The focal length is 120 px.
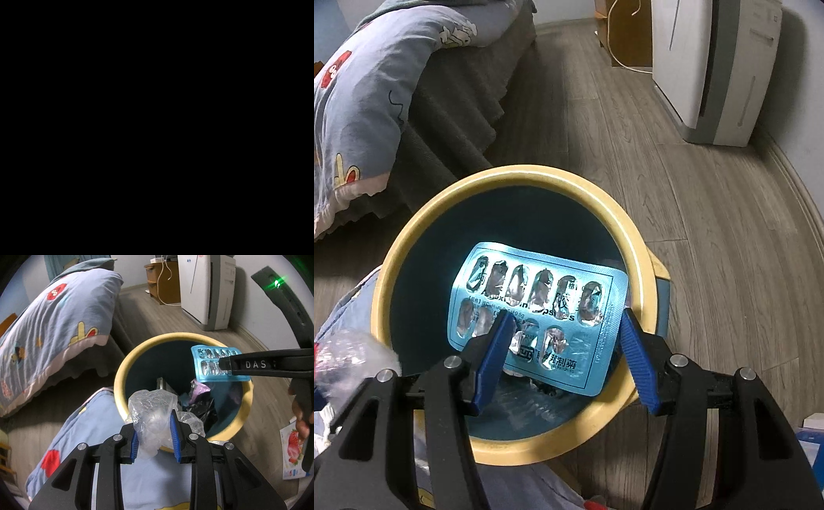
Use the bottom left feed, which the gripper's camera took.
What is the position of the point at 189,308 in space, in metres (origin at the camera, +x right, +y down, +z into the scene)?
(0.248, -0.595, 0.777)

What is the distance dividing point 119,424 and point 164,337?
21.9 cm

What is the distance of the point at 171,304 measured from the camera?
108.0 centimetres

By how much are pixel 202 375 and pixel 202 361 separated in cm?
2.2

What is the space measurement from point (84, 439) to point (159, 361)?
25.8cm

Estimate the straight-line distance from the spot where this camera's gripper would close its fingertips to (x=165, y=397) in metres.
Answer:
0.02

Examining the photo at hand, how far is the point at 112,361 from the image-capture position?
40.4 centimetres

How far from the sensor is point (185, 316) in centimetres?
87.4

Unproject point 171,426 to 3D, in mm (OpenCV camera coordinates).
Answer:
(13, 37, 101)

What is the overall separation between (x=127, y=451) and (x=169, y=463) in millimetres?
121

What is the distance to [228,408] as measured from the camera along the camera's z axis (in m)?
0.25

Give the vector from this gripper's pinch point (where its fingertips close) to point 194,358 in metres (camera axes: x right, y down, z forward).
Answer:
(0.057, -0.074, 0.042)

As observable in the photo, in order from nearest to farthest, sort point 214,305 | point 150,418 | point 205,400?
point 150,418, point 205,400, point 214,305

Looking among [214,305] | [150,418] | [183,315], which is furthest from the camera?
[183,315]

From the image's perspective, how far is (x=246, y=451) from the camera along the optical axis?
12.21 inches

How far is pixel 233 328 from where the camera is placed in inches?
28.51

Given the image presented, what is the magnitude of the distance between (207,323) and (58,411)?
1056 mm

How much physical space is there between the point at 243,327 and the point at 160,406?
887 millimetres

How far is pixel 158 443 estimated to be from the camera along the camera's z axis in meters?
0.12

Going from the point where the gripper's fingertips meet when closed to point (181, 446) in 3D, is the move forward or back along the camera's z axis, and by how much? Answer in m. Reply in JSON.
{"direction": "back", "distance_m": 0.061}

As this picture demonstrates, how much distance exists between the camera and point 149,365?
0.30 meters

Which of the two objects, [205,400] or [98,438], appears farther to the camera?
[205,400]

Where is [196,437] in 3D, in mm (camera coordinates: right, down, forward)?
(27, 36, 74)

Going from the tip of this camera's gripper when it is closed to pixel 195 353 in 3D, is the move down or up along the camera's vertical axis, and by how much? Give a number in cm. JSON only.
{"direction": "up", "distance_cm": 8.3}

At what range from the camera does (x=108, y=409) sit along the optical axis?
214 millimetres

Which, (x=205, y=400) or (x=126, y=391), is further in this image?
(x=205, y=400)

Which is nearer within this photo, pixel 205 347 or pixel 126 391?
pixel 205 347
